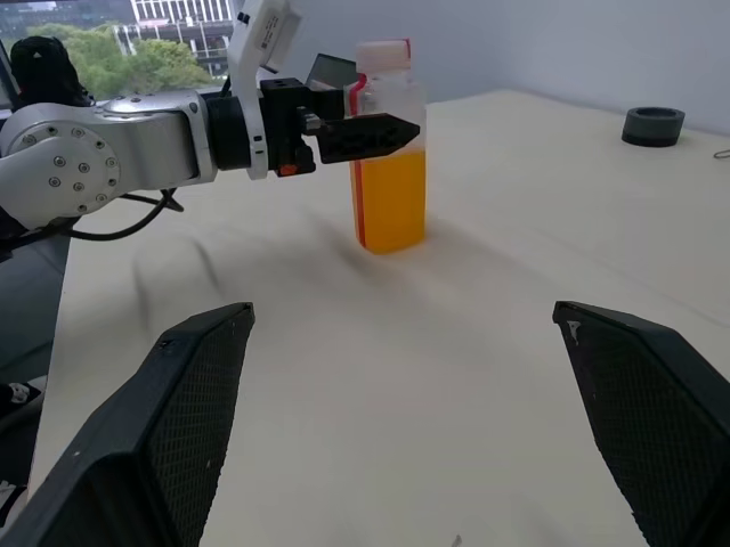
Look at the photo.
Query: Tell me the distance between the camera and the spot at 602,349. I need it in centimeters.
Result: 8.5
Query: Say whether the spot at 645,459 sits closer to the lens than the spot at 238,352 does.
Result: Yes
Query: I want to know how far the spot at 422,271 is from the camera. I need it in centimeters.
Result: 34.5
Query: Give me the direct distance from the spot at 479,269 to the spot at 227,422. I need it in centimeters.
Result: 28.4
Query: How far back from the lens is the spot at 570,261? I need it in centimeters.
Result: 34.0
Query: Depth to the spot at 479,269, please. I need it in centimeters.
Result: 34.1
